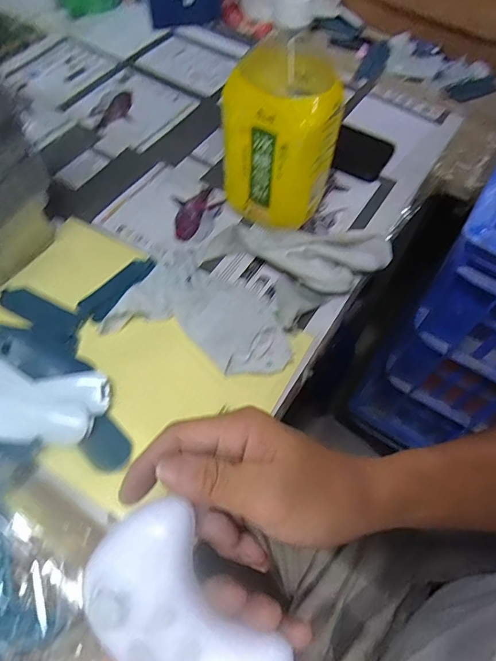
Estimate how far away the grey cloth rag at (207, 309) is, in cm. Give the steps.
Edges: (119, 299), (292, 354)
Actual size ~ 16.4 cm
Apparent size = sqrt((292 - 119)**2 + (354 - 299)**2) = 182 px
Focal length ~ 440 px
Distance from the camera = focal length * actual size / apparent size = 440 * 16.4 / 182 = 39.6 cm
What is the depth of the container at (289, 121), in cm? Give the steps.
Edges: (300, 40), (255, 223)
Actual size ~ 17.9 cm
Apparent size = sqrt((300 - 255)**2 + (223 - 40)**2) = 188 px
Distance from the camera = focal length * actual size / apparent size = 440 * 17.9 / 188 = 41.9 cm
